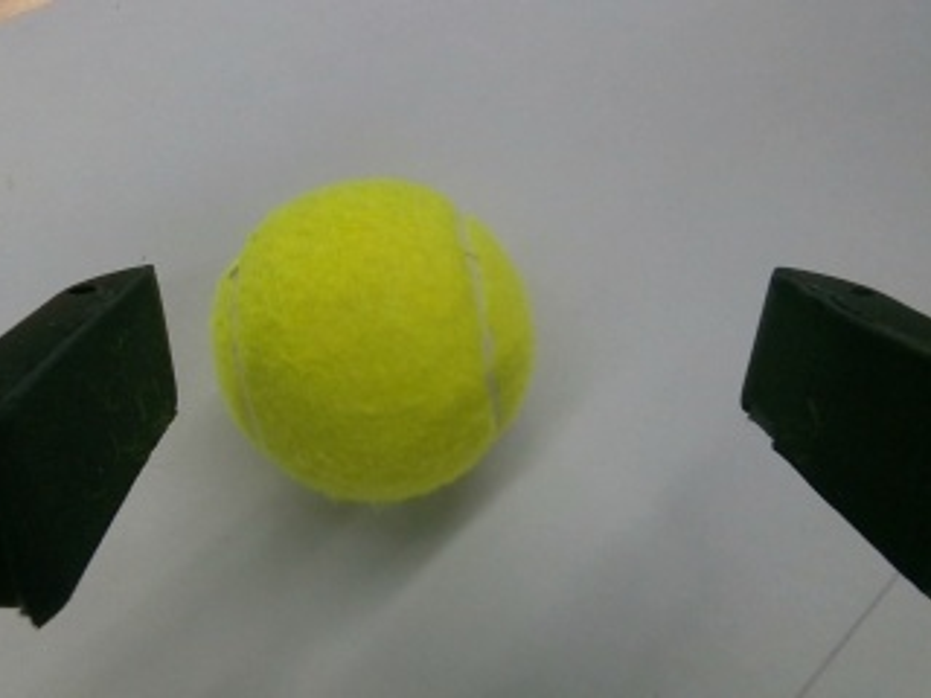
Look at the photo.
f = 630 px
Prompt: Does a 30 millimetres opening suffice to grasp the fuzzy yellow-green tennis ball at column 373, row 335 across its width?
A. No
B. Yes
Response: A. No

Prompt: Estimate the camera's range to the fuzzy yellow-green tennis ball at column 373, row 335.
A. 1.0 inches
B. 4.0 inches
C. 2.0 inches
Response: B. 4.0 inches

